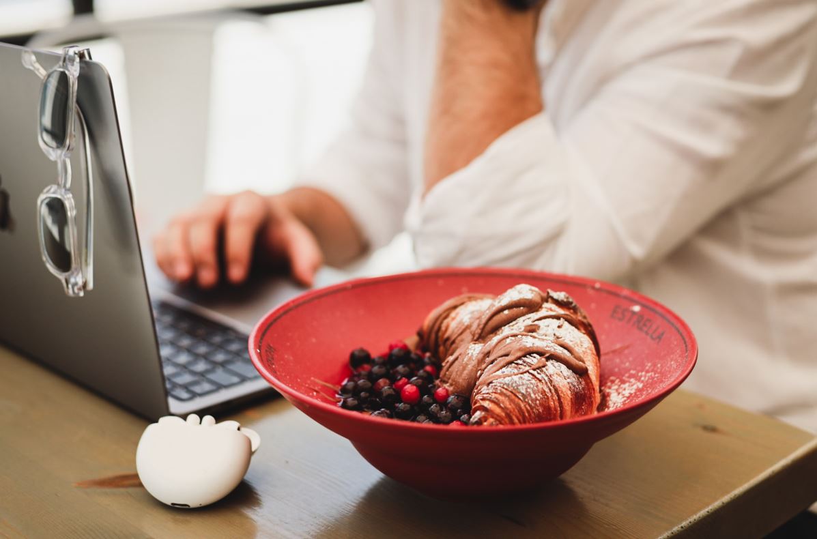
**Question:** Camera-to-clear framed sunglasses range? Reply in plain English.
**Answer:** Around 28.3 inches.

**Question:** which of the sunglasses lens at (54, 109) and the spot at pixel (656, 88) does the camera see from farther away
Reply in plain English.
**Answer:** My answer is the spot at pixel (656, 88).

**Question:** Judging from the image, how far is the clear framed sunglasses at (59, 194) from the chocolate croissant at (517, 355)? Reply in plain English.
**Answer:** approx 11.3 inches

**Question:** Give me the range from the camera to the chocolate croissant. Reply in plain English.
**Answer:** Around 25.2 inches.

**Question:** Looking at this photo, what's the depth of the spot at pixel (647, 68)? Reply in plain English.
**Answer:** Its depth is about 39.3 inches.

